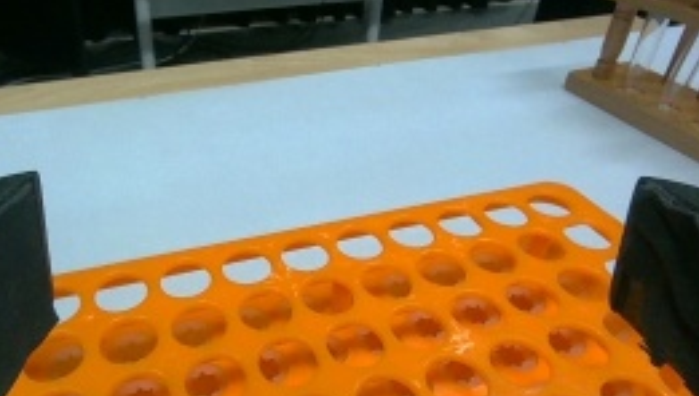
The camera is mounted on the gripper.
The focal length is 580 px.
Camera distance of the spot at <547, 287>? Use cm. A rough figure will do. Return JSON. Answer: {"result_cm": 22}
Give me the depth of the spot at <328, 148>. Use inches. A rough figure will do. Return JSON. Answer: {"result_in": 15}
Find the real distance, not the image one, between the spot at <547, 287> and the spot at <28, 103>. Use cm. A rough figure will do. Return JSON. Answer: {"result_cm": 41}
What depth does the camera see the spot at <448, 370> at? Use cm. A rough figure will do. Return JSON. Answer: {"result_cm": 19}
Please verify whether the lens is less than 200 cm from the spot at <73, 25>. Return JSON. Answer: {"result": true}
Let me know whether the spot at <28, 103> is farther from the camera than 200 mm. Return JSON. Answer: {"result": true}
